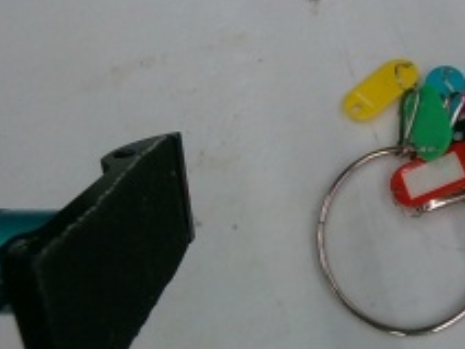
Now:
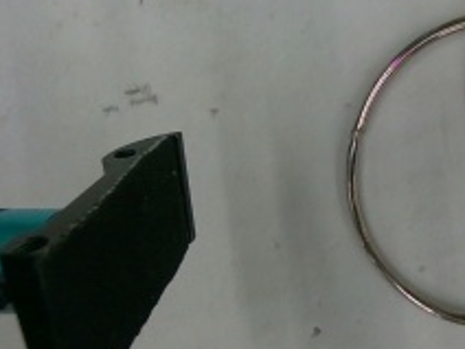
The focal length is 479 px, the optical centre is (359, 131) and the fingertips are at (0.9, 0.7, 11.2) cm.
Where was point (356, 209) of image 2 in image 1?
[326, 270]
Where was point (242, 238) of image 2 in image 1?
[256, 302]
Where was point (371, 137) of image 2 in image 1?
[329, 226]
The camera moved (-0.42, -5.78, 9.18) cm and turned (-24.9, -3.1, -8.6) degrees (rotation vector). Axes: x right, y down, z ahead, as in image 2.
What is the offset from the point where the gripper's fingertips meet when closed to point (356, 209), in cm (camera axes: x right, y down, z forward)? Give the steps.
Match in image 1: (326, 270)
Lens distortion: small
Without the rotation = (326, 270) rotated by (24.9, 3.1, 8.6) degrees = (349, 54)
Disparity in y = 54 - 209 = -155 px
Pixels from centre = 54 - 131 = -77 px
Depth = (focal length × move down - pixels from centre × move ahead) / disparity = (479 × (-5.78) - (-77) × 9.18) / (-155) = (-2768.62 - (-706.86)) / (-155) = -2061.76 / (-155) = 13.3 cm
Right of the camera = (x - centre x) × depth / focal length = (356 - 359) × 13.3 / 479 = -0.1 cm
Down from the camera = (y - centre y) × depth / focal length = (209 - 131) × 13.3 / 479 = 2.2 cm
From the fingertips = (right, down, depth) - fingertips = (-0.1, 2.2, 13.3) - (0.9, 0.7, 11.2) = (-1.0, 1.5, 2.1) cm
Between the fingers? no
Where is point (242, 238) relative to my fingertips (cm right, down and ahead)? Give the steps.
Match in image 1: (256, 302)
Lens distortion: small
Without the rotation = (256, 302) rotated by (24.9, 3.1, 8.6) degrees = (280, 73)
Disparity in y = 73 - 238 = -165 px
Pixels from centre = 73 - 131 = -58 px
Depth = (focal length × move down - pixels from centre × move ahead) / disparity = (479 × (-5.78) - (-58) × 9.18) / (-165) = (-2768.62 - (-532.44)) / (-165) = -2236.18 / (-165) = 13.6 cm
Right of the camera = (x - centre x) × depth / focal length = (242 - 359) × 13.6 / 479 = -3.3 cm
Down from the camera = (y - centre y) × depth / focal length = (238 - 131) × 13.6 / 479 = 3.0 cm
From the fingertips = (right, down, depth) - fingertips = (-3.3, 3.0, 13.6) - (0.9, 0.7, 11.2) = (-4.2, 2.3, 2.4) cm
Between the fingers? no
